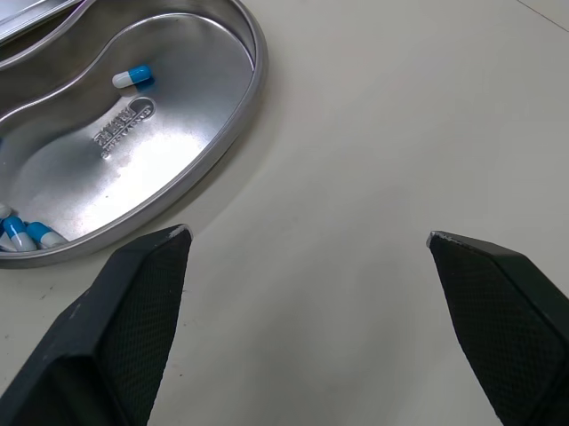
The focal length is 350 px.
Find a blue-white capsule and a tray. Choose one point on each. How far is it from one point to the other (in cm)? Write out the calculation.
Blue-white capsule: at (137, 74), depth ≈ 18.6 cm
Tray: at (84, 173), depth ≈ 17.5 cm
Difference in the image plane ≈ 5.9 cm
Depth difference = 18.6 - 17.5 = 1.1 cm
Distance = sqrt(difference in the image plane^2 + depth difference^2) = sqrt(5.9^2 + 1.1^2) = 6.0 cm
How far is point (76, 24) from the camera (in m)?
0.179
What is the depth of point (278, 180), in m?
0.172
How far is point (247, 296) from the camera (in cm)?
14.8
